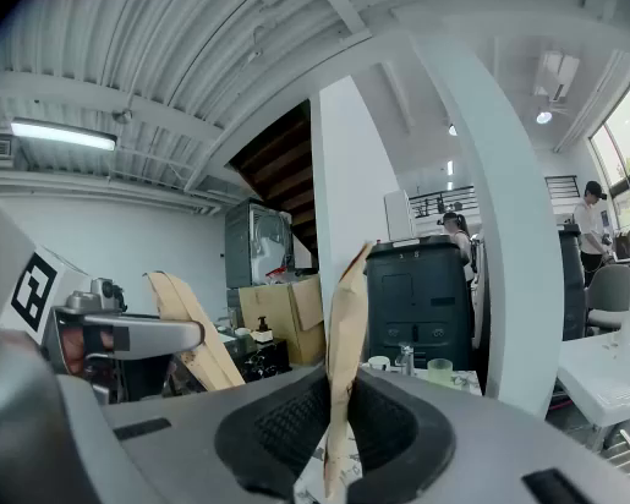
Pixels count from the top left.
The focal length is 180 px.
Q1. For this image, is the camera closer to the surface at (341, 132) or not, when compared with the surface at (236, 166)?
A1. Yes

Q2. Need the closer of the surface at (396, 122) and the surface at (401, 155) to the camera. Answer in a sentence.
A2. That would be the surface at (396, 122).

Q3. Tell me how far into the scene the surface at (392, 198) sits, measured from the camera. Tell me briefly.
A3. 2.16 meters or so.

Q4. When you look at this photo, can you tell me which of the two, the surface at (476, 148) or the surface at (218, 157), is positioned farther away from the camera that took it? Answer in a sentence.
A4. I think the surface at (218, 157).

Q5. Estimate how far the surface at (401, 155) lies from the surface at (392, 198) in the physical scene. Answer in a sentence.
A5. I get 4.07 meters.

